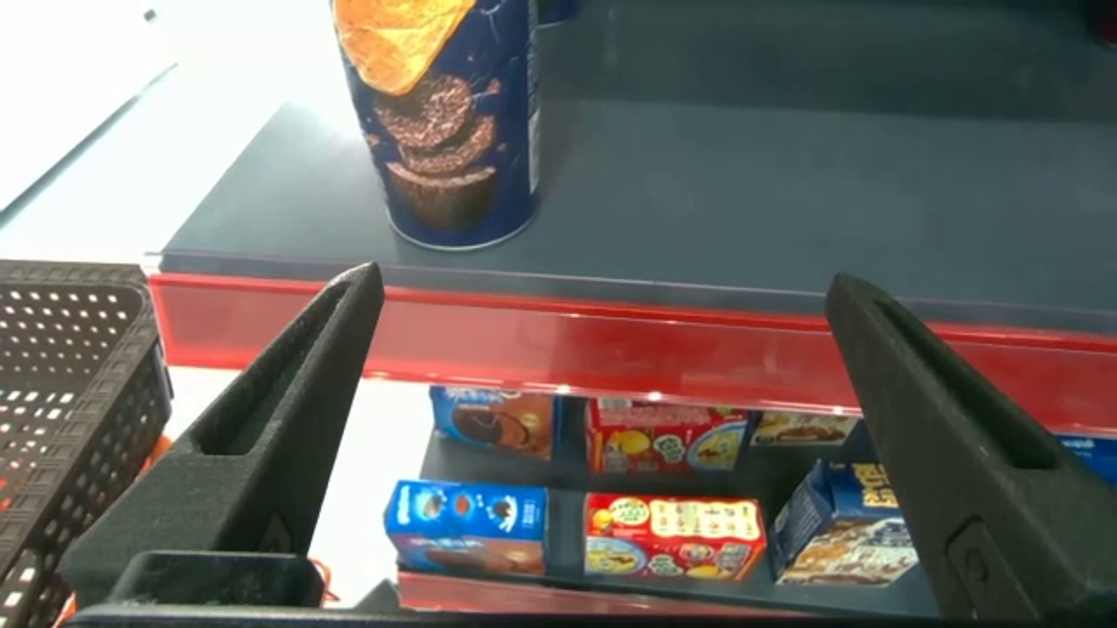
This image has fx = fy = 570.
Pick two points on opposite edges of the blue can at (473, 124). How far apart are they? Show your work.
Real size ≈ 6.1 cm
Edge pixels: (362, 124), (536, 124)
Size in the image = 536 - 362 = 174 px
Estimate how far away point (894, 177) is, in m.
0.255
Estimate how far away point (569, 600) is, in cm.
51.1
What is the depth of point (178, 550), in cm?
6.4
